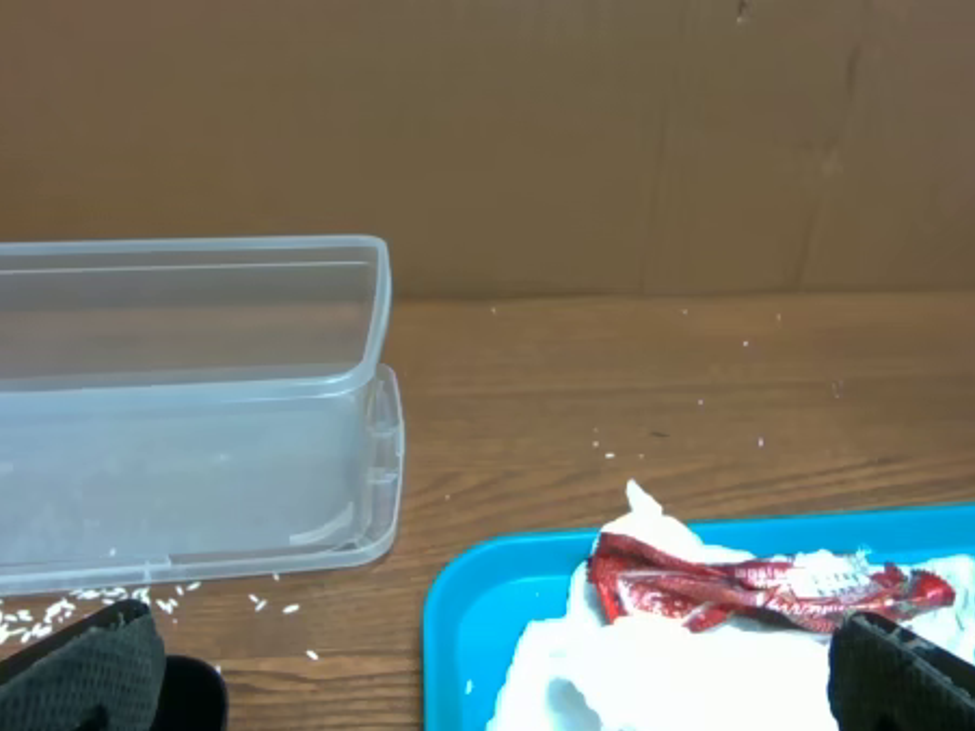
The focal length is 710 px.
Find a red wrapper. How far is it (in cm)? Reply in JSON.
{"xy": [649, 582], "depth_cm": 29.5}
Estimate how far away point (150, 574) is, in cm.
32.6
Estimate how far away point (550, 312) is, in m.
0.60
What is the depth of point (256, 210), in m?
0.57
